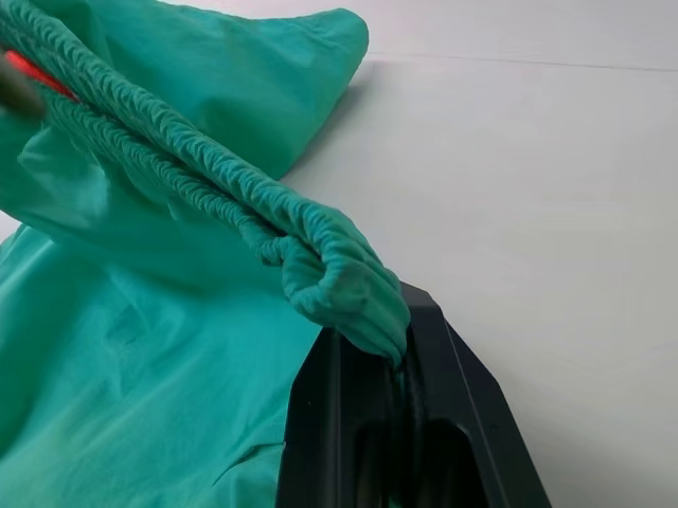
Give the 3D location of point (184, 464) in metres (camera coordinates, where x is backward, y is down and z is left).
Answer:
(-0.141, 0.072, 0.051)

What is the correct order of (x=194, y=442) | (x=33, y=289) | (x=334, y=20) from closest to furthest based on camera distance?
(x=194, y=442) < (x=33, y=289) < (x=334, y=20)

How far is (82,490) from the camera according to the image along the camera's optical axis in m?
0.149

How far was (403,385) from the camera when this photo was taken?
63 mm

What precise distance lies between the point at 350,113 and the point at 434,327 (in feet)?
0.780

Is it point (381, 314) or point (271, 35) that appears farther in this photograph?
point (271, 35)

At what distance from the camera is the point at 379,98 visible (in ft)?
0.927

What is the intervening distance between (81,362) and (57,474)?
50mm

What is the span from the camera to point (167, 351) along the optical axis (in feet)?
0.574

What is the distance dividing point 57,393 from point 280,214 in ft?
0.599

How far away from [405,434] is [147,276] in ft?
0.534

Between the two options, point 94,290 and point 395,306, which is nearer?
point 395,306

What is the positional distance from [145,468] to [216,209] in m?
0.119

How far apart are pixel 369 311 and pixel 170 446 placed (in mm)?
122

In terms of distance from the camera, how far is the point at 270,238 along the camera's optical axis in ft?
0.222

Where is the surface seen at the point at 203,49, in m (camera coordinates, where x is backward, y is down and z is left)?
(-0.198, -0.099, 0.063)

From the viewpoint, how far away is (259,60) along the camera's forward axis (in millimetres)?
222

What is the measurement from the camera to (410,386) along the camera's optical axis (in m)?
0.062

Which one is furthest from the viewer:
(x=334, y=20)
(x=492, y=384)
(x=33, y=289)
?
(x=334, y=20)

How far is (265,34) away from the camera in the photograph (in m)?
0.241

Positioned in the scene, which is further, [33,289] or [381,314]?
[33,289]

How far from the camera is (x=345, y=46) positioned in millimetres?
268

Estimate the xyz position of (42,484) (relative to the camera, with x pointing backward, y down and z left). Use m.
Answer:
(-0.156, 0.087, 0.111)
